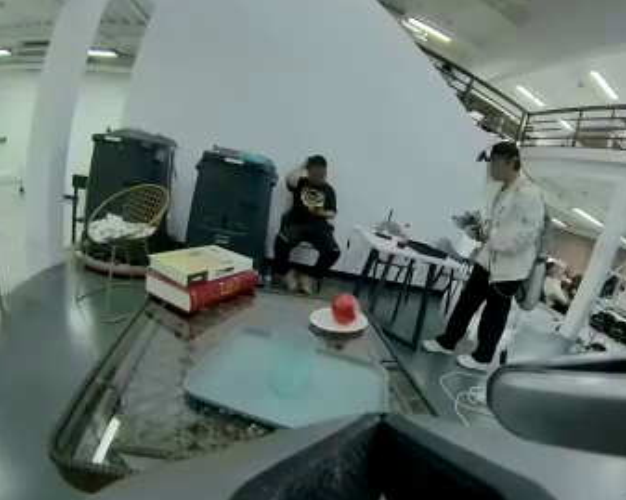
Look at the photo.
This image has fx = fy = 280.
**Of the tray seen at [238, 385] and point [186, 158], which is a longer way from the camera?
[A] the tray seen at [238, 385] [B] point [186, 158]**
B

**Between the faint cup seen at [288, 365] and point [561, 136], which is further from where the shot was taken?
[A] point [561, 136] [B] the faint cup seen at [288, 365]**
A

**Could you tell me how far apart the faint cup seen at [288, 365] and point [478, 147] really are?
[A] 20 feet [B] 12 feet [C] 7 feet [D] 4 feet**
B

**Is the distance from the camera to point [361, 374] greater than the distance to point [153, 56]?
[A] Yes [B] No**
B

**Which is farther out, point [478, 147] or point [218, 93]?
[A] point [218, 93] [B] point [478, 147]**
B

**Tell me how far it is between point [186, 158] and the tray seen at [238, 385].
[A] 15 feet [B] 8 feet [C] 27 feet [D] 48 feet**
B

